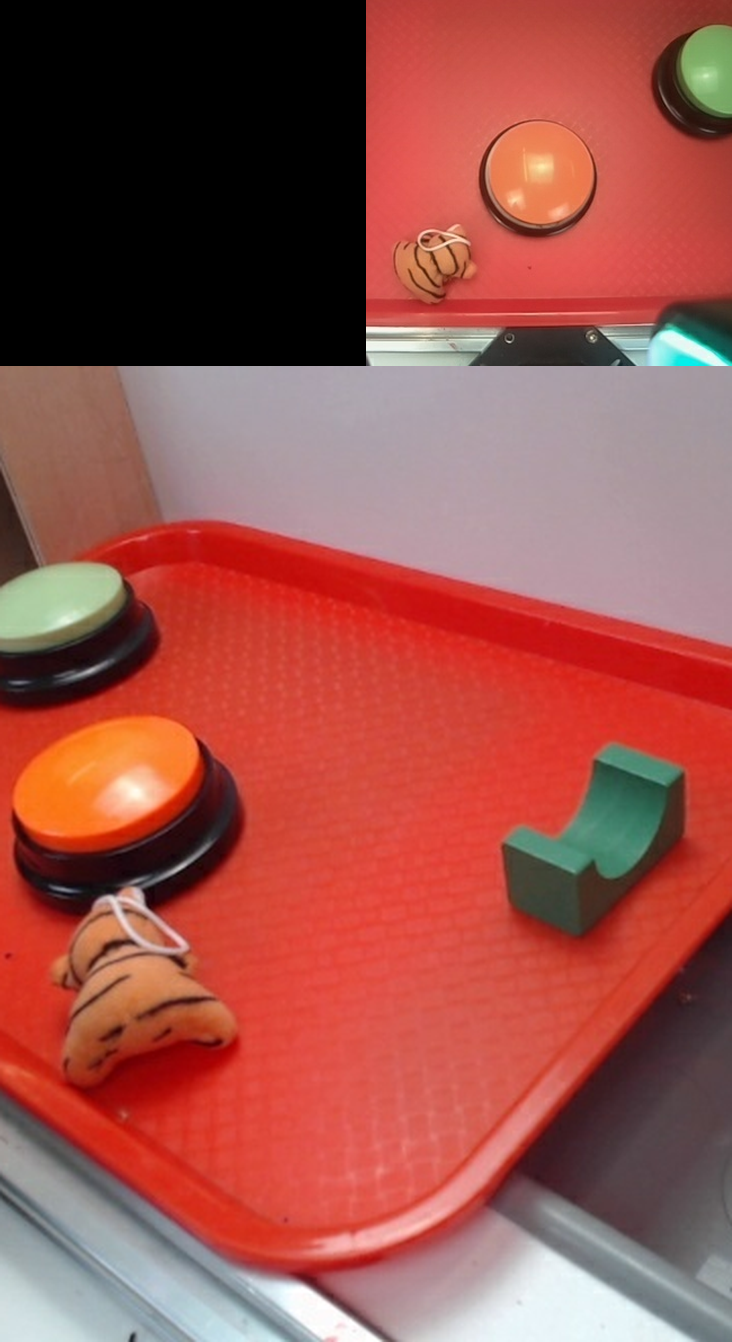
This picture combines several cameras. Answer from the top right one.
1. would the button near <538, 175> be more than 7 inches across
No.
